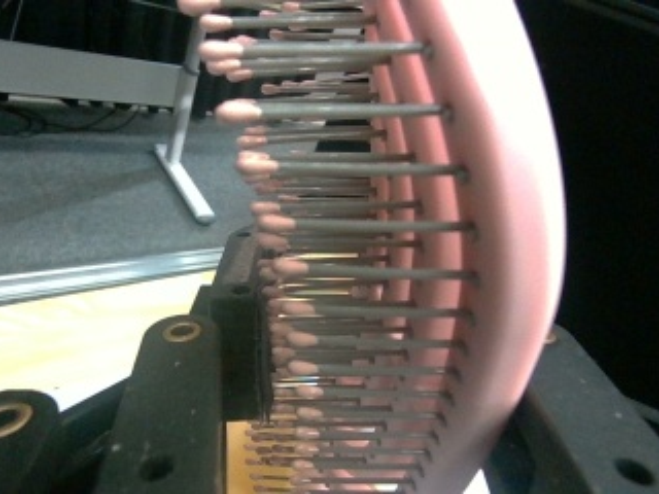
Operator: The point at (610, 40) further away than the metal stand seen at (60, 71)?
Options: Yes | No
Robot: No
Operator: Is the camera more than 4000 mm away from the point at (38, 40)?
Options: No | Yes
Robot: No
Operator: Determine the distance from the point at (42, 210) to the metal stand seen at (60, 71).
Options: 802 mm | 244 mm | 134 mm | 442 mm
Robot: 442 mm
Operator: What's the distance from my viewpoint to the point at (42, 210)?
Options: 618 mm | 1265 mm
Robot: 1265 mm
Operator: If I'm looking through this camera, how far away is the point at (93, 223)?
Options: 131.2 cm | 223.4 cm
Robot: 131.2 cm
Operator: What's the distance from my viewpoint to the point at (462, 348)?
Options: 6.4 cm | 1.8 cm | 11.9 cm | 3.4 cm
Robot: 6.4 cm
